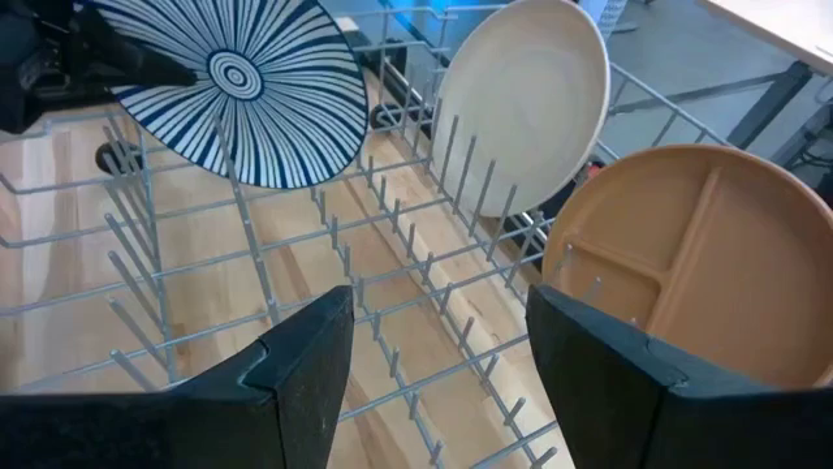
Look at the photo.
To centre the patterned plate at (264, 50) in the shot, which way should the camera pan, left or right?
Left

Would the patterned plate at (264, 50) get closer to the centre if the camera's view shifted left?
Yes

